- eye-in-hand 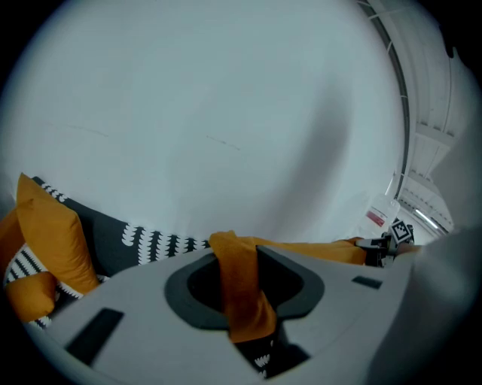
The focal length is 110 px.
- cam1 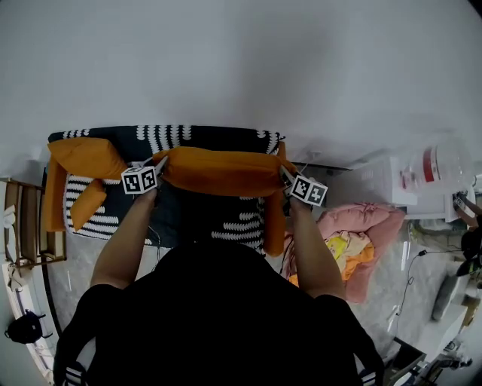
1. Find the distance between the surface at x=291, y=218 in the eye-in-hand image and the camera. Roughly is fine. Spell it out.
five hundred sixteen millimetres
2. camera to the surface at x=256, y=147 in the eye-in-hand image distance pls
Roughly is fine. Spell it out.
three hundred fourteen millimetres
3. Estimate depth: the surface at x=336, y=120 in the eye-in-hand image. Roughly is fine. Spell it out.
three hundred thirty millimetres
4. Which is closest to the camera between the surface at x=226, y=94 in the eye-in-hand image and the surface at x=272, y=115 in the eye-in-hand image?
the surface at x=226, y=94 in the eye-in-hand image
